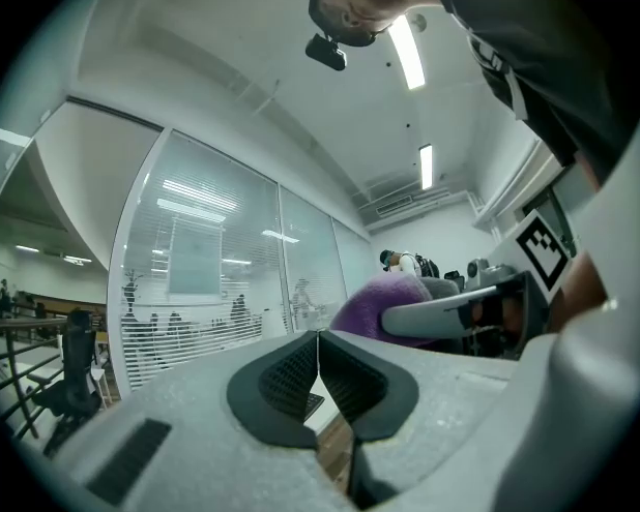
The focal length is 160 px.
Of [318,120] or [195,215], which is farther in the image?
[318,120]

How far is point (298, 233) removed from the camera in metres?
1.569

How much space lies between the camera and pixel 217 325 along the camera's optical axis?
743mm

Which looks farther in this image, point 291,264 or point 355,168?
point 355,168

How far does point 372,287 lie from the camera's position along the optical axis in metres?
0.160

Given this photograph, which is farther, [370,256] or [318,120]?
[370,256]

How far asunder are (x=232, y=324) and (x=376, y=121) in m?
2.793

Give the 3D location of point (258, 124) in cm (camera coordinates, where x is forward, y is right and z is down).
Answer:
(141.3, -70.2, -152.3)

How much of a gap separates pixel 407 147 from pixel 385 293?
3.090 metres

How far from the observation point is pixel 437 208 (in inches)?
126.67

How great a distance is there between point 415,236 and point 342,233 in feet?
7.095

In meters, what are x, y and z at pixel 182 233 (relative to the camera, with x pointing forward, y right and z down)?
(0.695, -0.762, -0.128)

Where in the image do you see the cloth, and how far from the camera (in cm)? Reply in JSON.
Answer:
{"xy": [384, 303], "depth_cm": 14.6}

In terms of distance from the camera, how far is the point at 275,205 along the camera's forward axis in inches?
54.73

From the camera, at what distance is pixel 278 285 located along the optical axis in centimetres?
118.1

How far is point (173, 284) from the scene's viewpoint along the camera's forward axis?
60.7cm

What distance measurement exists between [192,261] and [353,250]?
93.81 inches

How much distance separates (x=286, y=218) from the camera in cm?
146.6
